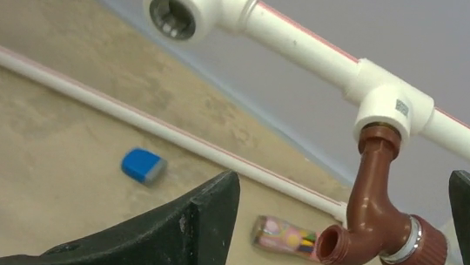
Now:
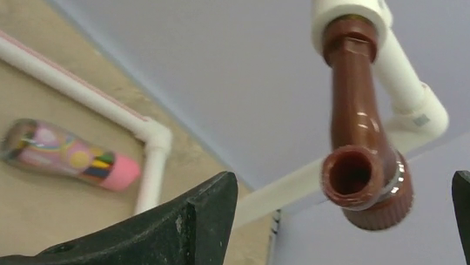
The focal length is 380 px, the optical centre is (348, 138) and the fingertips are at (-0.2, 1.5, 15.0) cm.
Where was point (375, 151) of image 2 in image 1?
[362, 224]
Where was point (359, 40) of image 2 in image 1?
[378, 140]
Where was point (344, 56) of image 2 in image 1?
[364, 155]
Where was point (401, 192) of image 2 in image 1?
[420, 249]
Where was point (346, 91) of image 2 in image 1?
[359, 182]
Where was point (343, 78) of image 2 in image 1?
[360, 172]
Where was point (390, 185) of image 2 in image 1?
[408, 245]
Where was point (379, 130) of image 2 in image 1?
[378, 206]
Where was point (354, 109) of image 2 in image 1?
[361, 195]
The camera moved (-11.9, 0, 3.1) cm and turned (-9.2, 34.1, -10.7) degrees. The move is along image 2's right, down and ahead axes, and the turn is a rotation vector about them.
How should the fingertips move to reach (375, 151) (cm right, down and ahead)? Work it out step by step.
In image 1: (362, 224)
Lens distortion: small
Corrected for the turn = (362, 224) rotated by (9.2, -34.1, 10.7) degrees = (100, 147)
Parallax in x = 100 - 375 = -275 px
Pixels from centre = 100 - 348 = -248 px
Depth = (focal length × move right - pixels from centre × move ahead) / parallax = (380 × (-11.9) - (-248) × 3.1) / (-275) = (-4522 - (-768.8)) / (-275) = -3753.2 / (-275) = 13.6 cm
Right of the camera = (x - centre x) × depth / focal length = (375 - 348) × 13.6 / 380 = 1.0 cm
Down from the camera = (y - centre y) × depth / focal length = (151 - 138) × 13.6 / 380 = 0.5 cm
From the fingertips = (right, down, depth) - fingertips = (1.0, 0.5, 13.6) - (-0.2, 1.5, 15.0) = (1.2, -1.0, -1.4) cm
If I closed now, would that point be between the fingertips? maybe
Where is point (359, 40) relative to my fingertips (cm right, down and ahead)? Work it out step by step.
In image 1: (378, 140)
Lens distortion: small
Corrected for the turn = (378, 140) rotated by (9.2, -34.1, 10.7) degrees = (138, 55)
Parallax in x = 138 - 359 = -221 px
Pixels from centre = 138 - 348 = -210 px
Depth = (focal length × move right - pixels from centre × move ahead) / parallax = (380 × (-11.9) - (-210) × 3.1) / (-221) = (-4522 - (-651)) / (-221) = -3871 / (-221) = 17.5 cm
Right of the camera = (x - centre x) × depth / focal length = (359 - 348) × 17.5 / 380 = 0.5 cm
Down from the camera = (y - centre y) × depth / focal length = (40 - 138) × 17.5 / 380 = -4.5 cm
From the fingertips = (right, down, depth) - fingertips = (0.5, -4.5, 17.5) - (-0.2, 1.5, 15.0) = (0.7, -6.0, 2.5) cm
If I closed now, would that point be between the fingertips? no
